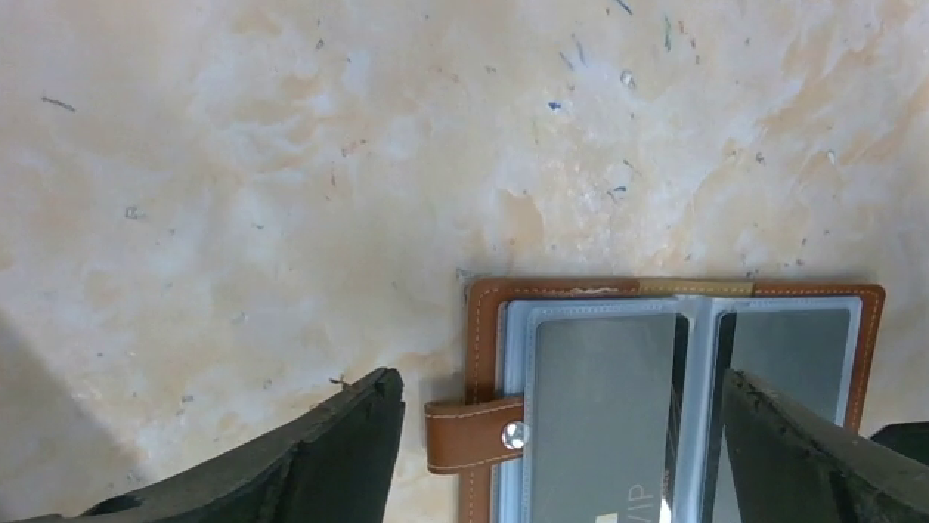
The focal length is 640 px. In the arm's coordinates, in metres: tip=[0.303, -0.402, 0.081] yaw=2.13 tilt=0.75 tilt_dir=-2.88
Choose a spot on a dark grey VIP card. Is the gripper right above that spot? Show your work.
Dark grey VIP card: pixel (609, 362)
Where the gripper would land: (516, 339)
Error right in the picture ≈ 0.031 m
Error up in the picture ≈ -0.009 m
Picture right, in the arm's axes = (cos(yaw), sin(yaw)) = (cos(2.13), sin(2.13)) = (-0.531, 0.848)
Picture up, in the arm's axes = (-sin(yaw), cos(yaw)) = (-0.848, -0.531)
Move = error right · picture right + error up · picture up = 0.031 · (-0.531, 0.848) + (-0.009) · (-0.848, -0.531) = (-0.009, 0.031) m
New position = tip + move = (0.303, -0.402) + (-0.009, 0.031) = (0.294, -0.371) m
Length of the move = √((-0.009)² + 0.031²) = 0.032 m
Lined up (within 0.02 m)? 0.032 ≥ 0.02, so no
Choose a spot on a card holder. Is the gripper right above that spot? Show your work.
Card holder: pixel (517, 488)
Where the gripper would land: (516, 339)
Error right in the picture ≈ 0.001 m
Error up in the picture ≈ -0.051 m
Picture right, in the arm's axes = (cos(yaw), sin(yaw)) = (cos(2.13), sin(2.13)) = (-0.531, 0.848)
Picture up, in the arm's axes = (-sin(yaw), cos(yaw)) = (-0.848, -0.531)
Move = error right · picture right + error up · picture up = 0.001 · (-0.531, 0.848) + (-0.051) · (-0.848, -0.531) = (0.043, 0.028) m
New position = tip + move = (0.303, -0.402) + (0.043, 0.028) = (0.346, -0.374) m
Length of the move = √(0.043² + 0.028²) = 0.051 m
Lined up (within 0.02 m)? 0.051 ≥ 0.02, so no
